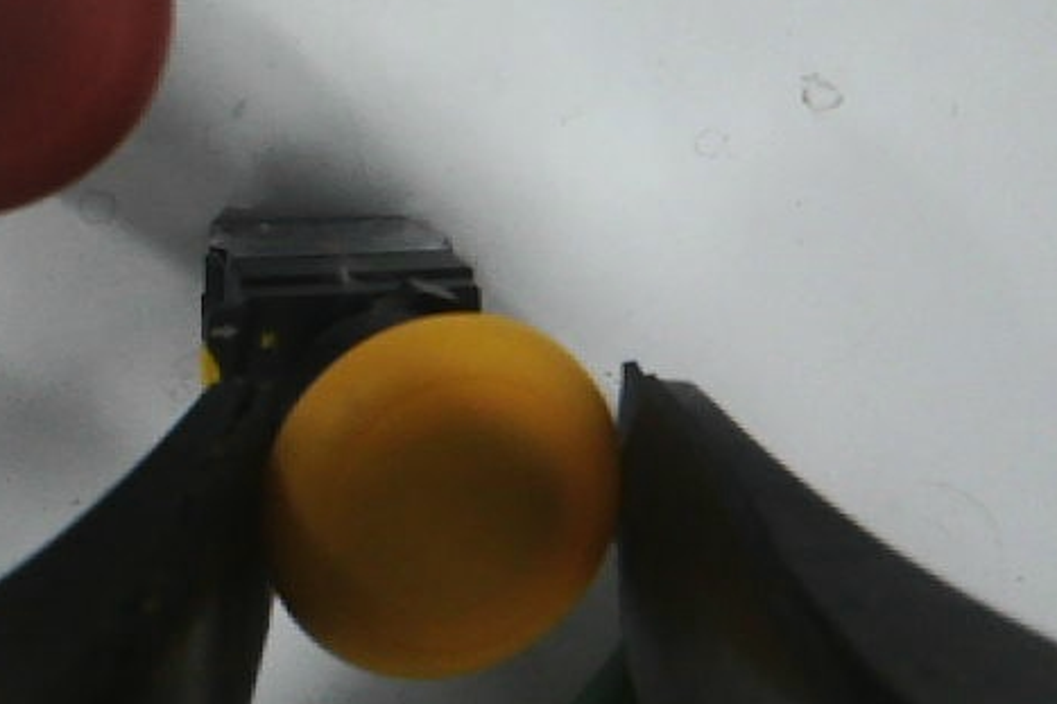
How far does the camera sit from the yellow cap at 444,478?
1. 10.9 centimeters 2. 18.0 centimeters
1. 10.9 centimeters
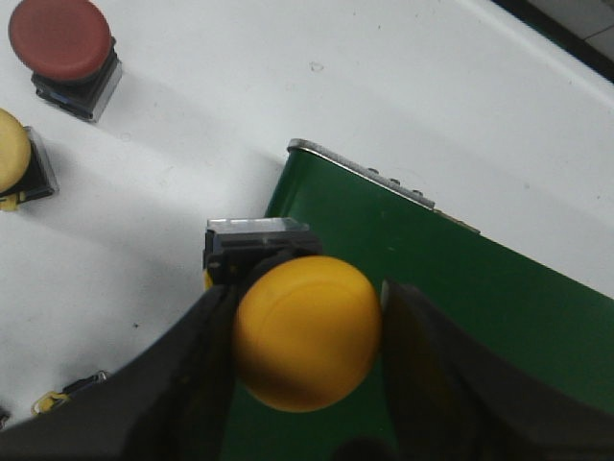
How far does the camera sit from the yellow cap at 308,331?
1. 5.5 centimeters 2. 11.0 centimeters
2. 11.0 centimeters
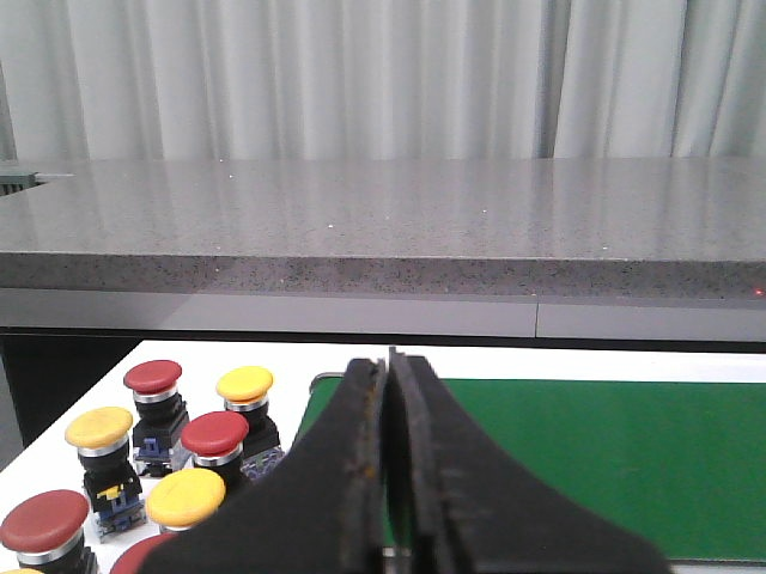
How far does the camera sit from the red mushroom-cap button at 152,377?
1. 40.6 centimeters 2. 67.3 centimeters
1. 40.6 centimeters
